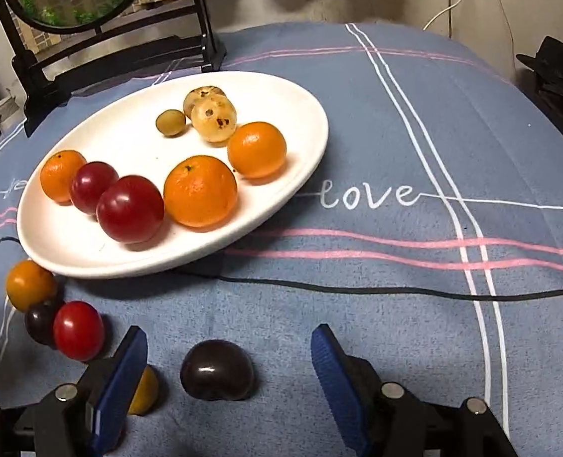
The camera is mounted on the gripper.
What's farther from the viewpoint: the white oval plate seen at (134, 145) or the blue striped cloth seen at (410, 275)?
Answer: white oval plate
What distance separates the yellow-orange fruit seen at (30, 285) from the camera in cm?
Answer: 13.8
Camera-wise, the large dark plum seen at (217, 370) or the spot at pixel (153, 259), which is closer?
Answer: large dark plum seen at (217, 370)
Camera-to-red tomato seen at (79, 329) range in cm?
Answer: 12.3
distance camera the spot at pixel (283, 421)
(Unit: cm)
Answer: 11.3
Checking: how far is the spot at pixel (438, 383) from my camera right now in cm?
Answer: 11.5
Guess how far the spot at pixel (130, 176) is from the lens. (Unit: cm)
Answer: 16.3
